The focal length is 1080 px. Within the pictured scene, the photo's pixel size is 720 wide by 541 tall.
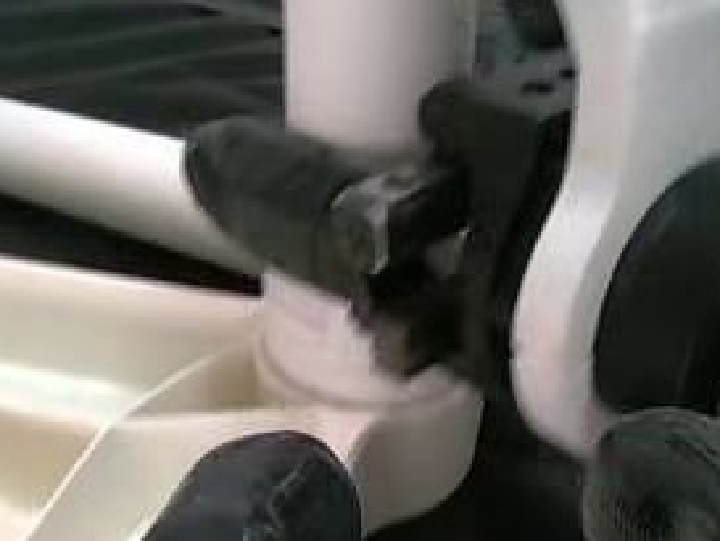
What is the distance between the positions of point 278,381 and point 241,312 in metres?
0.035

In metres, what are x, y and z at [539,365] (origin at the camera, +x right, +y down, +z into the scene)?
(0.028, 0.015, 0.164)

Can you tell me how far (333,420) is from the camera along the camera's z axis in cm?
22.0

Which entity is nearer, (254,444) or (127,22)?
(254,444)

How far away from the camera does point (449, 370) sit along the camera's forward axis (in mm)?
213

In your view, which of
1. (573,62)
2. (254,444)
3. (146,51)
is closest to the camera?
(254,444)

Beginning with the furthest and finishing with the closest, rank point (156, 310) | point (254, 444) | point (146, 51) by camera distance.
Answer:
point (146, 51) > point (156, 310) > point (254, 444)

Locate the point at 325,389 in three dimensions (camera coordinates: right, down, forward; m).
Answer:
(-0.007, 0.025, 0.223)

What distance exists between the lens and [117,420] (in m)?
0.223

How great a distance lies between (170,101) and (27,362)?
222 mm

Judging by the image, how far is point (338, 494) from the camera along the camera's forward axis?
0.312ft

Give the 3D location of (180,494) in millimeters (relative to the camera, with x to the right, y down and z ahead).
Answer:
(-14, 18, 84)

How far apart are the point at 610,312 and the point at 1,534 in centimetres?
13.2

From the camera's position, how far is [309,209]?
0.185 metres

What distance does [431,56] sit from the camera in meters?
0.192

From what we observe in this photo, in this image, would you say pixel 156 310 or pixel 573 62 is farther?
pixel 156 310

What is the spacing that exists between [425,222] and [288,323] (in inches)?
2.14

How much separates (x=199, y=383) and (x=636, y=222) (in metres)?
0.118

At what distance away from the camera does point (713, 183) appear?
0.158 metres

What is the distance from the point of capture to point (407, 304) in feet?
0.629

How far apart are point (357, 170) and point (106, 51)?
0.387 m

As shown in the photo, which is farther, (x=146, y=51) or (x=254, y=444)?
(x=146, y=51)

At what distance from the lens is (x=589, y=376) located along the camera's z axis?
0.163m
